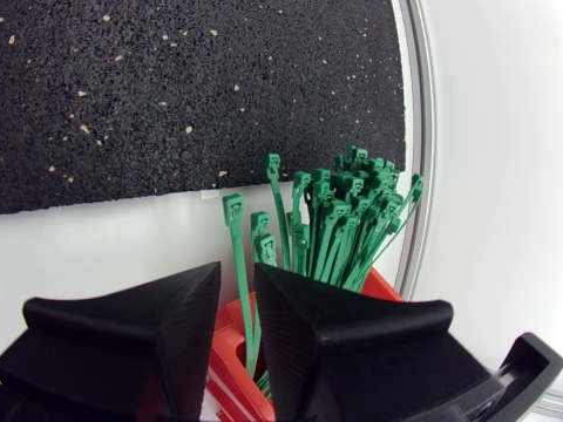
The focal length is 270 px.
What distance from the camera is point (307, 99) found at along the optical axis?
0.706 feet

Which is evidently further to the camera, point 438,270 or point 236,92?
point 438,270

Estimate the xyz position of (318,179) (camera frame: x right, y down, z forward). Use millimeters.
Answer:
(21, -17, 146)

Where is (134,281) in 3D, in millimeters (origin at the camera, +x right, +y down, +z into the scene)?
(-98, 50, 157)

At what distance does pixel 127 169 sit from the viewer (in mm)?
132

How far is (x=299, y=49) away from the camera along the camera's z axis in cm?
19.8

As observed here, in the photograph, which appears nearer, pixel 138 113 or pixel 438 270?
pixel 138 113

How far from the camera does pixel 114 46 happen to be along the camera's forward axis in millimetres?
107

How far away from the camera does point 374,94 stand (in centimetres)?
28.9

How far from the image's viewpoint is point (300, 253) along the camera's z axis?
14.7 centimetres

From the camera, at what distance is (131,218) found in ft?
0.49

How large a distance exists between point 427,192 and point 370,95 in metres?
0.24

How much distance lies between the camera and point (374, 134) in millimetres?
300

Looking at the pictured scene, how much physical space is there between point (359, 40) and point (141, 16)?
0.790 ft

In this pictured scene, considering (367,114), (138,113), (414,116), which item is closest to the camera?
(138,113)

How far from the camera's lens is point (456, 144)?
16.09 inches

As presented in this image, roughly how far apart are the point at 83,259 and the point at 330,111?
0.772 ft

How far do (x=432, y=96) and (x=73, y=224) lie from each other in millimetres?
521

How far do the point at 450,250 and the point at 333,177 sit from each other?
1.421 ft

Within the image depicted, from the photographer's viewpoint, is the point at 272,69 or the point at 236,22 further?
the point at 272,69

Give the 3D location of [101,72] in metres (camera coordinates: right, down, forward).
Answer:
(-0.097, -0.077, 0.107)

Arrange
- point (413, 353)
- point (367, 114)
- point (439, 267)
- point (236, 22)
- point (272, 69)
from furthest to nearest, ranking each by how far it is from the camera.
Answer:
point (439, 267) > point (367, 114) > point (272, 69) > point (236, 22) > point (413, 353)

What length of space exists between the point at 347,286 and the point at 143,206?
5.55 inches
